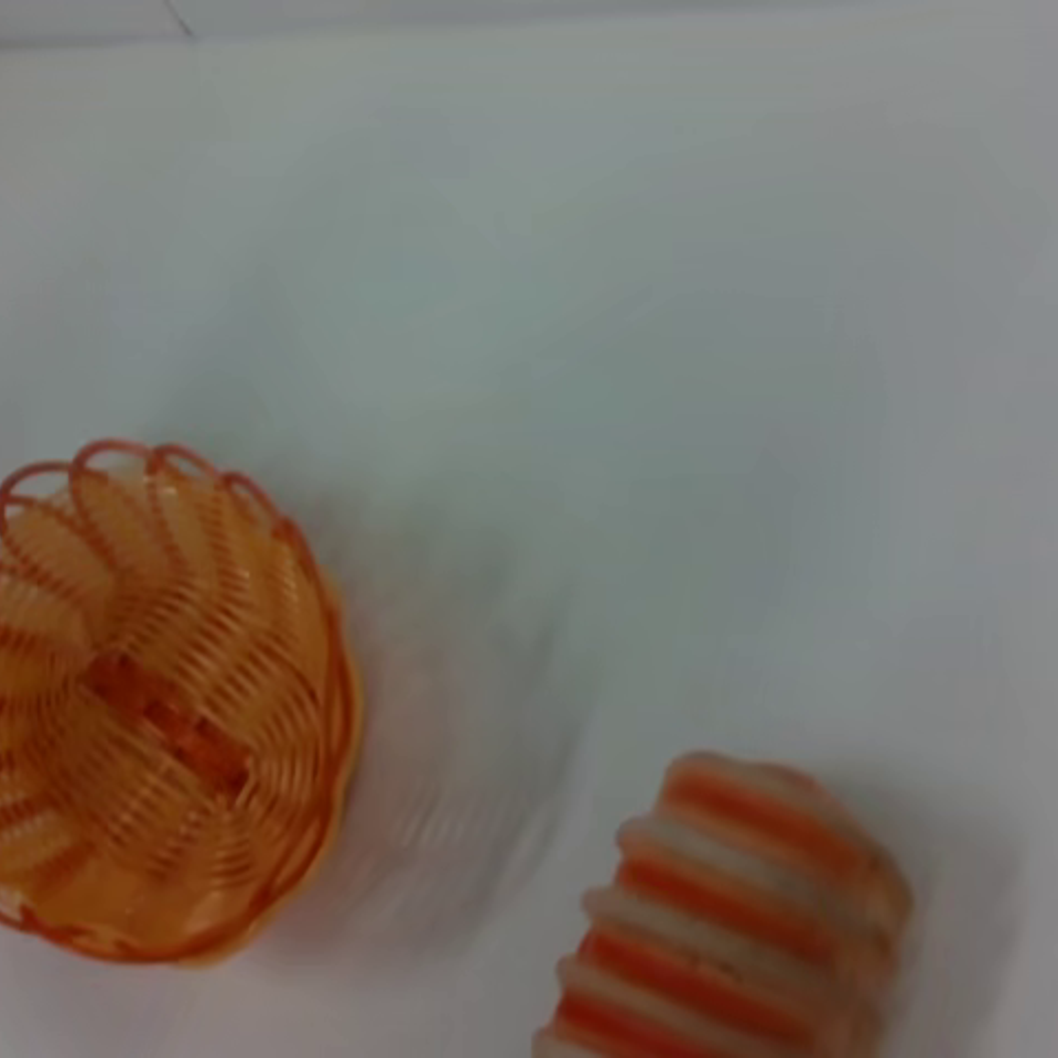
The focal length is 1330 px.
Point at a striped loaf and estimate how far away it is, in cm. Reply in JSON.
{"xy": [750, 920], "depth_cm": 25.4}
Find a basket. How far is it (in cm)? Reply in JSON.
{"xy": [122, 695], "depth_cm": 39.7}
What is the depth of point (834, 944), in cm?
25.3
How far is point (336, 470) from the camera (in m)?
0.42
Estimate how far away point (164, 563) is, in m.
0.41
